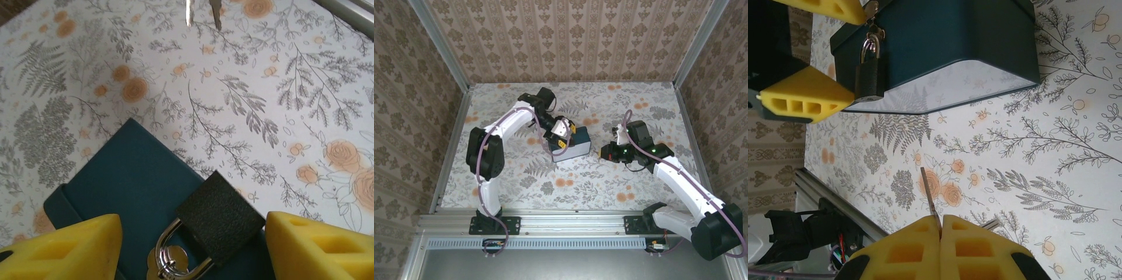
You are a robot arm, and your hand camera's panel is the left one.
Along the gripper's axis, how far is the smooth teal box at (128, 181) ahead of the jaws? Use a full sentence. To be level with the smooth teal box at (128, 181), the gripper must still advance 3.6 cm.
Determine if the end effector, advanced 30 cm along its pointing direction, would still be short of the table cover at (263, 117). no
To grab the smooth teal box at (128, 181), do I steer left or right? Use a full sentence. For alignment with the smooth teal box at (128, 181), the direction of travel is left.
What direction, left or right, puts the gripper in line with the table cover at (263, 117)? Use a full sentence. To grasp the table cover at (263, 117), the jaws have to slide right.
